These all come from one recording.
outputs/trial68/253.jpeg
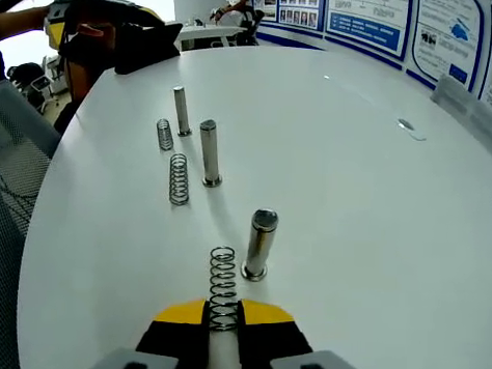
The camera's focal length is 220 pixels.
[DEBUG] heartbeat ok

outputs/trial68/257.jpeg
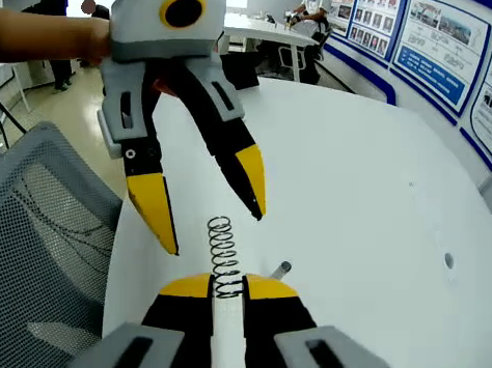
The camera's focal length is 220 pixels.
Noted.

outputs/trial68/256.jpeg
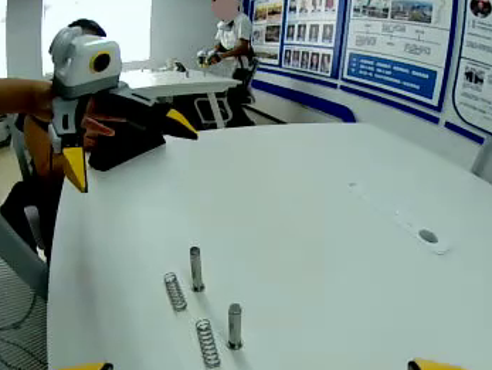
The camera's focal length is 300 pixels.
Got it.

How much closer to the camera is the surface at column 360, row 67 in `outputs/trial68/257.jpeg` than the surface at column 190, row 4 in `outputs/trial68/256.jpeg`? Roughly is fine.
57 inches

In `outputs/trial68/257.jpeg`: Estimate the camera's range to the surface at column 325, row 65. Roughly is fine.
139 inches

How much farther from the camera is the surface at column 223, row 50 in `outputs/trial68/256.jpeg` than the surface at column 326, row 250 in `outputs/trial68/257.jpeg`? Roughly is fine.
96 inches

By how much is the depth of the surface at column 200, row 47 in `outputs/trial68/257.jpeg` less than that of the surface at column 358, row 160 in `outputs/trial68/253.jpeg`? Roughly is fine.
4 inches

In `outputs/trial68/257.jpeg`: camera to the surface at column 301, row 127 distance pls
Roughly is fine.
19 inches

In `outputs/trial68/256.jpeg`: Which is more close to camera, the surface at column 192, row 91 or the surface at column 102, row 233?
the surface at column 102, row 233

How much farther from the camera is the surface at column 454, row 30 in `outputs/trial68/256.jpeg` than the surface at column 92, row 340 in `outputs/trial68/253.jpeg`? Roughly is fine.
60 inches

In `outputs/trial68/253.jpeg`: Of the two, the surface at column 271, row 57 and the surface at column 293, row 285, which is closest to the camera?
the surface at column 293, row 285

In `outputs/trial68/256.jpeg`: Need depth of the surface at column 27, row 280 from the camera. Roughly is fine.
12 inches

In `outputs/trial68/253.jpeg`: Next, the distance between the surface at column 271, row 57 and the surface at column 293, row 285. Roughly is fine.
26 inches

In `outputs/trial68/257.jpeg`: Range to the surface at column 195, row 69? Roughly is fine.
5 inches

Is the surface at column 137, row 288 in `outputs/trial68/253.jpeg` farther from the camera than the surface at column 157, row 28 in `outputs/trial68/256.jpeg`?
no

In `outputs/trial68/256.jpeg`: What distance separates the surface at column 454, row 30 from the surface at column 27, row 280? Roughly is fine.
102 inches

